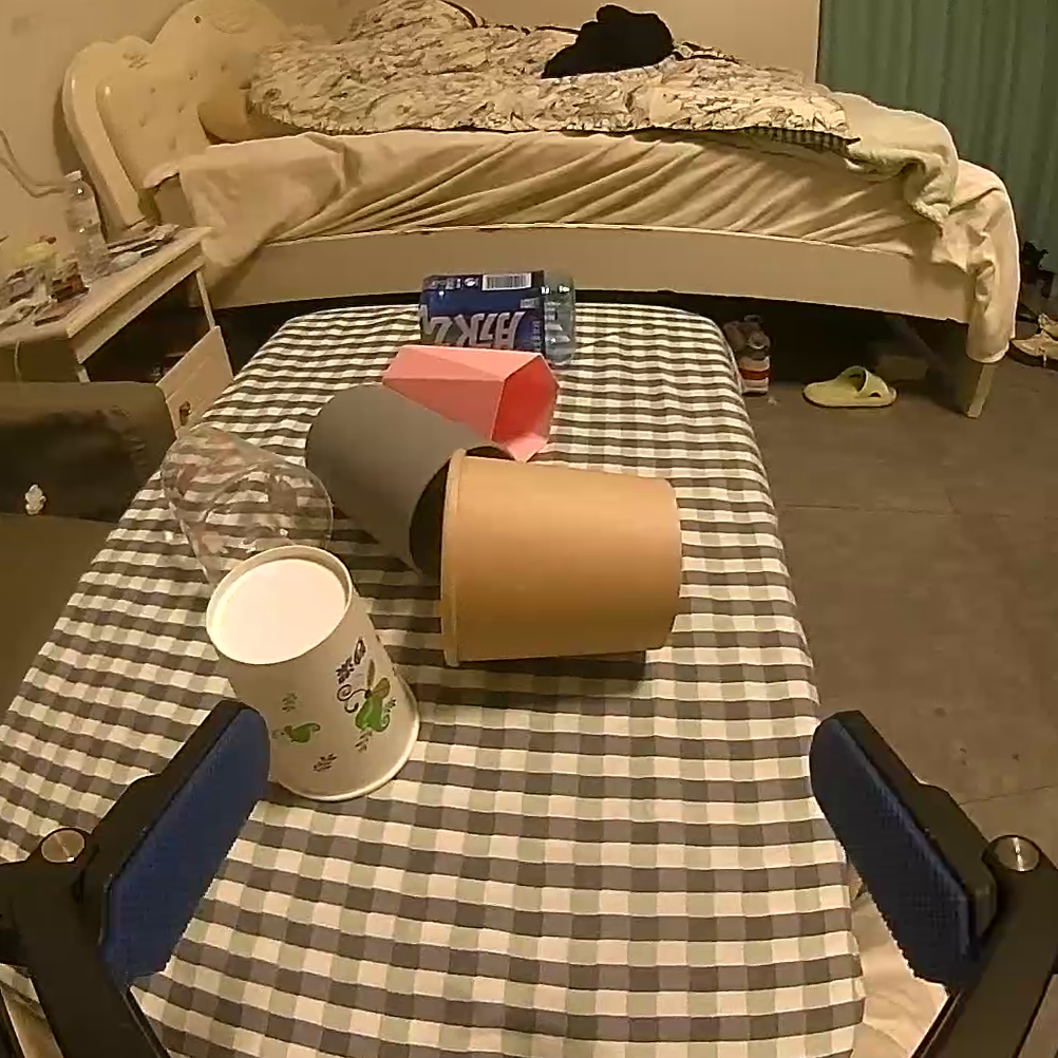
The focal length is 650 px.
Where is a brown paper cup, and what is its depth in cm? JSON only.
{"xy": [556, 559], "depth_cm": 23.7}
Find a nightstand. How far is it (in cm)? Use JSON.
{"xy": [152, 325], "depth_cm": 124.5}
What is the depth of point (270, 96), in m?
1.273
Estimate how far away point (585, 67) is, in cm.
146.6
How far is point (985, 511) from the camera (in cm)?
114.1
